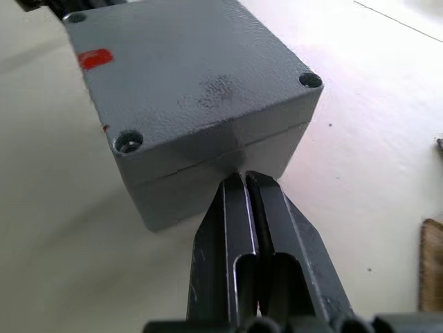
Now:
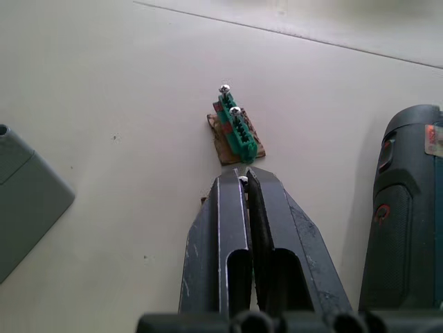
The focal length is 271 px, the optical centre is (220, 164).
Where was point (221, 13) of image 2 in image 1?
out of view
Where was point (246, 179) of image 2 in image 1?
on the gripper
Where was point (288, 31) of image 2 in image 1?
out of view
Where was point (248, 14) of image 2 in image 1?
out of view
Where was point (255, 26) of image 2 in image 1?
out of view
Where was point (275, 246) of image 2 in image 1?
on the gripper
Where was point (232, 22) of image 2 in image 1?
out of view
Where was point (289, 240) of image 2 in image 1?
on the gripper
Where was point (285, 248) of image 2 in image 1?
on the gripper
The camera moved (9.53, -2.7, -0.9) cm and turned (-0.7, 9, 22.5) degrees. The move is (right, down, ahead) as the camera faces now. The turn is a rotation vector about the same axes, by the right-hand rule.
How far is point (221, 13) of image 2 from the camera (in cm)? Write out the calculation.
Same point in image 1: out of view, so can't triangulate
Estimated depth ≈ 23.7 cm
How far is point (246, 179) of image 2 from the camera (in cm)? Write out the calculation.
Same point in image 1: it moves with the camera, so can't triangulate
Estimated depth ≈ 8.8 cm
